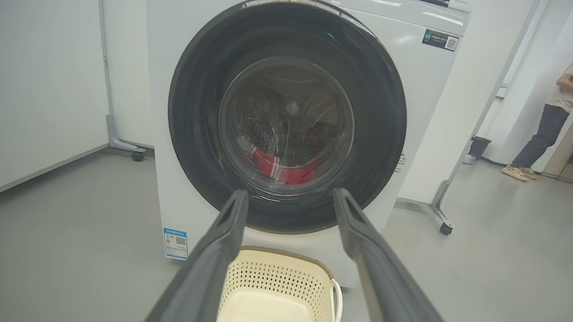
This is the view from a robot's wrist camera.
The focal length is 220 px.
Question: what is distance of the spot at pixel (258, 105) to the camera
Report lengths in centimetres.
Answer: Approximately 50.8 centimetres

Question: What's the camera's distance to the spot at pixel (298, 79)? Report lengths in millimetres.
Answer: Approximately 453 millimetres

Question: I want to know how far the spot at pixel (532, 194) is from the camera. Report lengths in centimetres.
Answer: Approximately 201.6 centimetres

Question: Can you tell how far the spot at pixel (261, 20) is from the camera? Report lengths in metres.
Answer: Approximately 0.356 metres

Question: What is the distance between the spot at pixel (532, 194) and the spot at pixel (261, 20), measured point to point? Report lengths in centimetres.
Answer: Approximately 296.8 centimetres

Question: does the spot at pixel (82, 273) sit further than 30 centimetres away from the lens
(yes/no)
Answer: Yes

